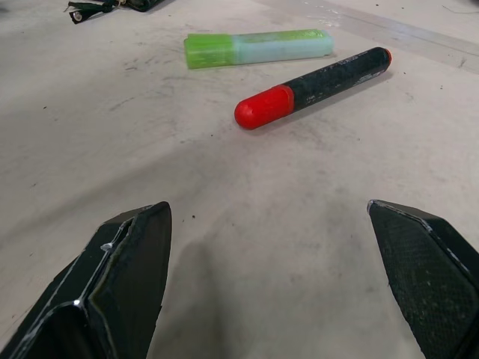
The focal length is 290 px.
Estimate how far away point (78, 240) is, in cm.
11.3
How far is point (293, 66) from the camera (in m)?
0.194
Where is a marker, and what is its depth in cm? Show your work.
Pixel: (288, 97)
Opposite edges: (307, 74), (319, 101)
Size in pixels = sqrt((319 - 307)**2 + (101 - 74)**2) = 30 px
Physical size ~ 1.7 cm
Depth = focal length * physical size / size in pixels = 290 * 1.7 / 30 = 16.4 cm
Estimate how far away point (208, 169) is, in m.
0.136
